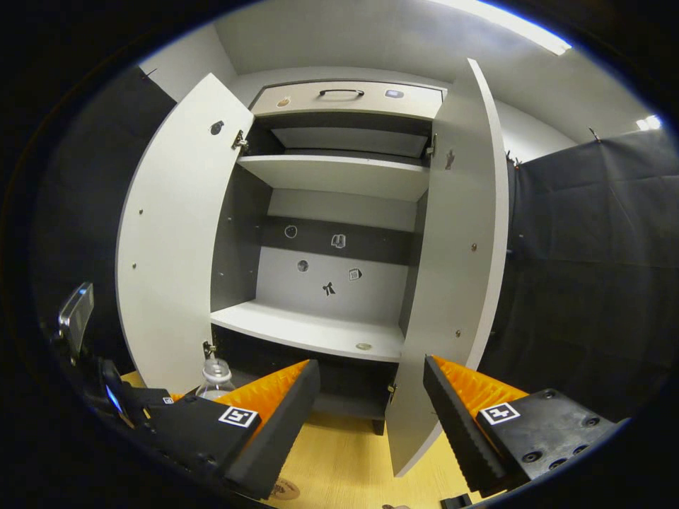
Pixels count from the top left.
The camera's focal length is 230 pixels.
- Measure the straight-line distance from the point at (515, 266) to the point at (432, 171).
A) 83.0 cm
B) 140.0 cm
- A) 83.0 cm
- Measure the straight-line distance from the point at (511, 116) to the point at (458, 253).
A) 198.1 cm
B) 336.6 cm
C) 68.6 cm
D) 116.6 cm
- A) 198.1 cm
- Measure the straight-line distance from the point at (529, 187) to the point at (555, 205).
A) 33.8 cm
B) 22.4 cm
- B) 22.4 cm
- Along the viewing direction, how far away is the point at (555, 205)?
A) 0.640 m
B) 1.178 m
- A) 0.640 m
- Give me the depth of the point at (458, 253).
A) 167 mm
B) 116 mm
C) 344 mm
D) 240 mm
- D) 240 mm
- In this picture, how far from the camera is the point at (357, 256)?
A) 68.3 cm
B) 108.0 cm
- A) 68.3 cm
